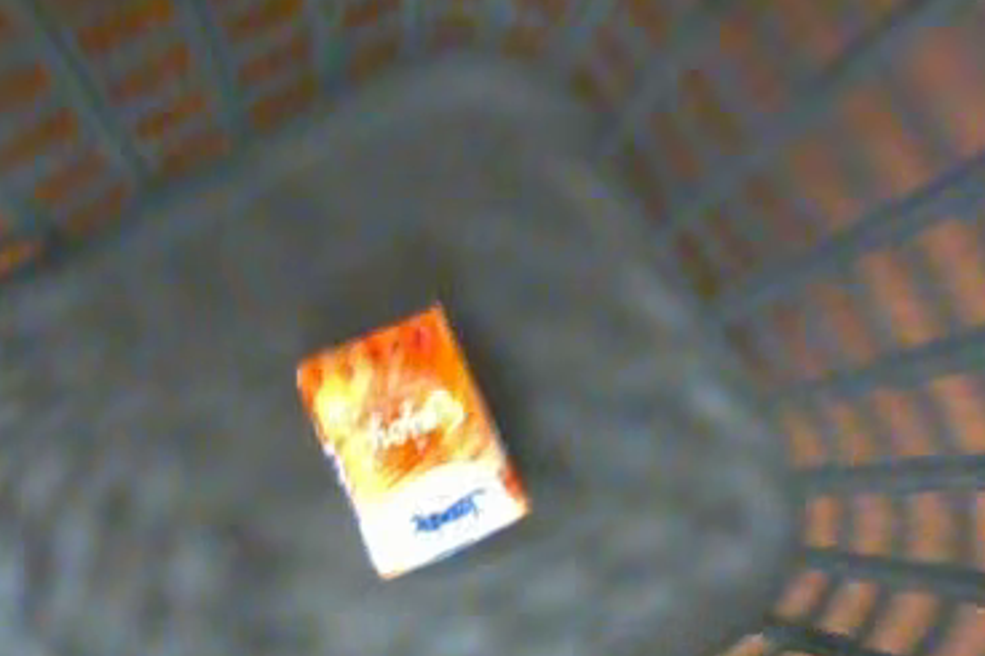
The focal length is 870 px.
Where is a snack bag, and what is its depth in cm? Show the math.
Pixel: (392, 397)
Opposite edges: (366, 335), (456, 547)
Apparent size = √((456 − 366)² + (547 − 335)²) = 230 px
Physical size ≈ 7.3 cm
Depth = focal length × physical size ÷ apparent size = 870 × 7.3 ÷ 230 = 27.6 cm
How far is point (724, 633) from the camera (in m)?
0.296
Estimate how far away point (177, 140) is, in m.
0.276
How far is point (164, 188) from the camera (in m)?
0.296
